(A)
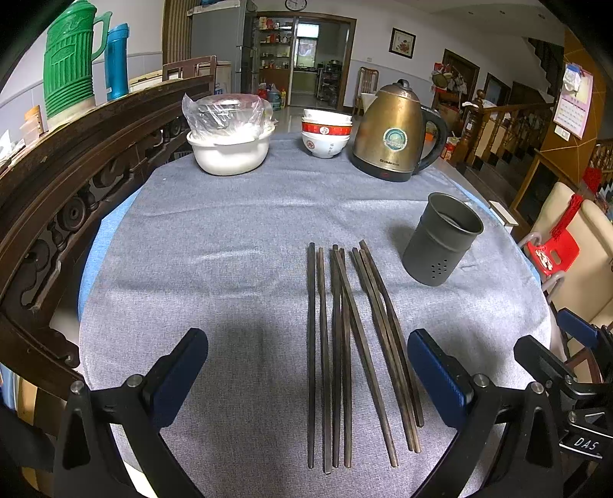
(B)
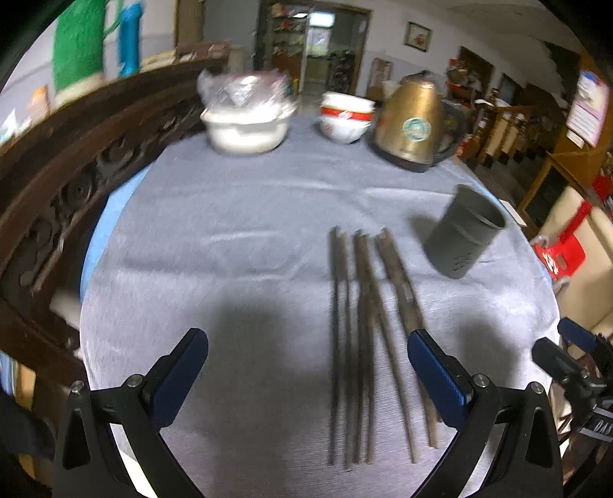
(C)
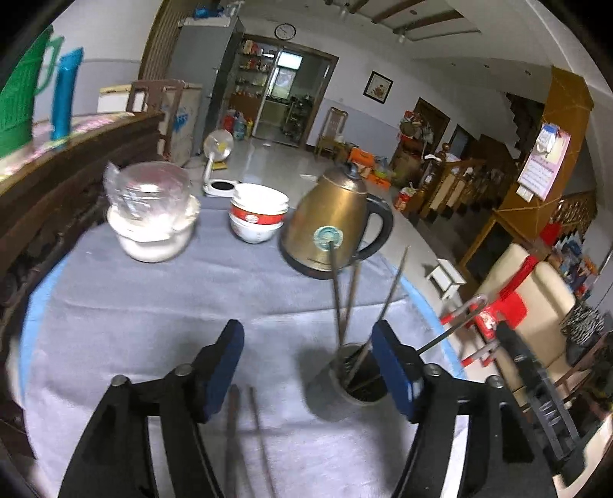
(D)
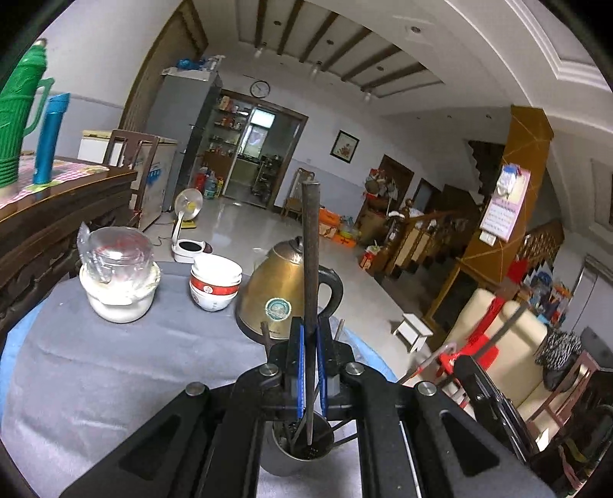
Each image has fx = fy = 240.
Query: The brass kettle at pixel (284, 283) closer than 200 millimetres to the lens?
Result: No
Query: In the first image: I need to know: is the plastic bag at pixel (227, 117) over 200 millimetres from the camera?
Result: Yes
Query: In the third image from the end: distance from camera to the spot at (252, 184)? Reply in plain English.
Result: From where the picture was taken, the spot at (252, 184) is about 338 millimetres away.
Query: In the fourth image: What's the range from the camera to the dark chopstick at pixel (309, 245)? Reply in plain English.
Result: The dark chopstick at pixel (309, 245) lies at roughly 90 millimetres from the camera.
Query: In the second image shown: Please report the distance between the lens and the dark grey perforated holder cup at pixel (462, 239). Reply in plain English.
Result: The distance from the camera to the dark grey perforated holder cup at pixel (462, 239) is 219 millimetres.
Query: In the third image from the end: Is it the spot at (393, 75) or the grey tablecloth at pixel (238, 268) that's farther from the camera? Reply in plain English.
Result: When the spot at (393, 75) and the grey tablecloth at pixel (238, 268) are compared by camera distance, the farther is the spot at (393, 75).
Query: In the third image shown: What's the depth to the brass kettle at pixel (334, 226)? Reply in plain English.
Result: Looking through the camera, the brass kettle at pixel (334, 226) is about 429 millimetres away.
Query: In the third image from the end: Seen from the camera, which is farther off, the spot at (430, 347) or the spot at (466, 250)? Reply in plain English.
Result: In terms of distance to the camera, between the spot at (430, 347) and the spot at (466, 250) the larger belongs to the spot at (466, 250).
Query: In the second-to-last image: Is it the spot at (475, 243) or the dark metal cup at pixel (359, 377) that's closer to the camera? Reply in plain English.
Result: Comparing the spot at (475, 243) and the dark metal cup at pixel (359, 377), the smaller distance from the camera belongs to the dark metal cup at pixel (359, 377).
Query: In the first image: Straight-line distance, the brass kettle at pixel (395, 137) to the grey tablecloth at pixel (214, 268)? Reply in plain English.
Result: A string stretched from the brass kettle at pixel (395, 137) to the grey tablecloth at pixel (214, 268) would measure 418 millimetres.
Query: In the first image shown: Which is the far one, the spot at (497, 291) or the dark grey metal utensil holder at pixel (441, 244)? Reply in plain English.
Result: Comparing the spot at (497, 291) with the dark grey metal utensil holder at pixel (441, 244), the object at greater depth is the spot at (497, 291).
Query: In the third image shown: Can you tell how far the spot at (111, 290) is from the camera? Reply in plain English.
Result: The spot at (111, 290) appears at a camera distance of 293 millimetres.
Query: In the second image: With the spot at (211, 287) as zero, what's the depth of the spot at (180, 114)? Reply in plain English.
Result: Along the optical axis, the spot at (180, 114) lies beyond the spot at (211, 287) by 250 millimetres.
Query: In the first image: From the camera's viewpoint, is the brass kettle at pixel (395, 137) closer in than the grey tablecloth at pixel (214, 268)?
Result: No
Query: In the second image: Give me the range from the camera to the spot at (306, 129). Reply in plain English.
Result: The depth of the spot at (306, 129) is 525 millimetres.
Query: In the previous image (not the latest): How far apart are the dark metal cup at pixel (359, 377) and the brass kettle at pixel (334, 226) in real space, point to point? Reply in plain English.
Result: As the crow flies, the dark metal cup at pixel (359, 377) to the brass kettle at pixel (334, 226) is 268 millimetres.
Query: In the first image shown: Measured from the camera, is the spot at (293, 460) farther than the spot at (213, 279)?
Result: No
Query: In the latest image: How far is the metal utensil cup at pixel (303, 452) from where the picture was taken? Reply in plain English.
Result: The distance between the lens and the metal utensil cup at pixel (303, 452) is 211 millimetres.
